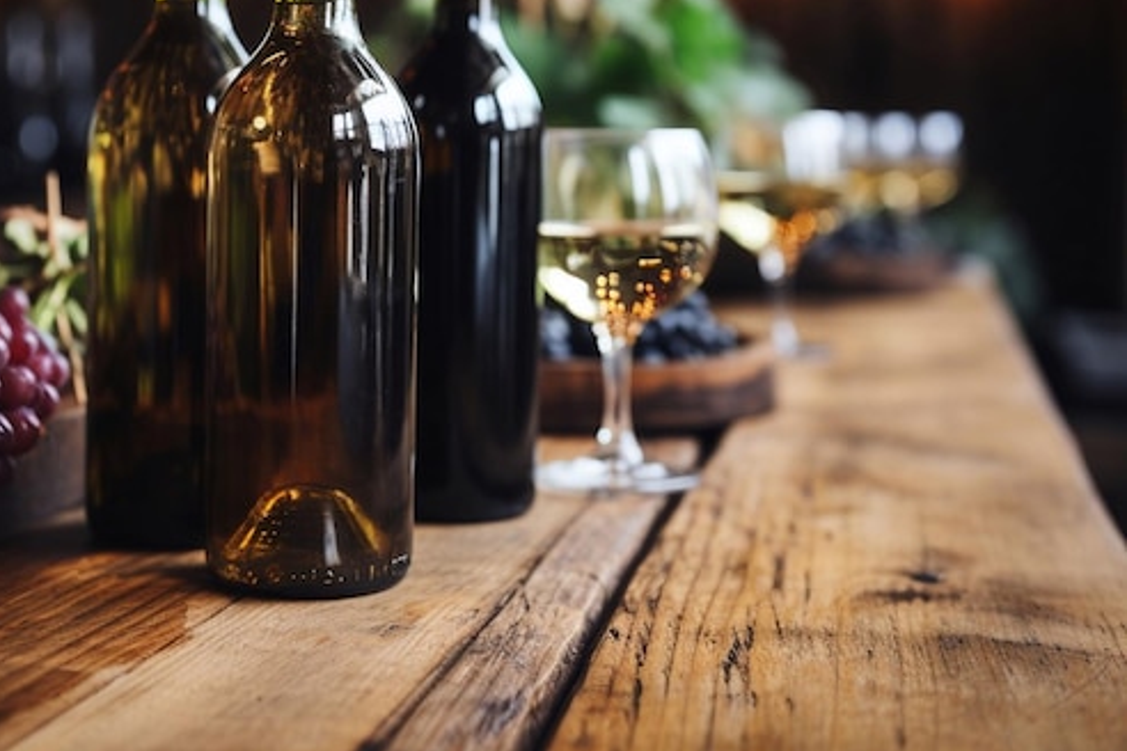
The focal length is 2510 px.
From where this photo was taken, how far away is the wine bottle with red capsule located at [310, 264]? Round it. Use a full sentence.
=> In camera coordinates, the wine bottle with red capsule located at [310, 264] has a depth of 99cm.
nearer the camera? the spot at pixel [257, 575] or the wooden tray located at [665, 392]
Use a full sentence.
=> Of the wooden tray located at [665, 392] and the spot at pixel [257, 575], the one nearer the lens is the spot at pixel [257, 575].
Where along the depth axis is the wine glass located at [624, 271], counting from the camera? Round it. Use a full sentence.
=> The depth of the wine glass located at [624, 271] is 119cm.
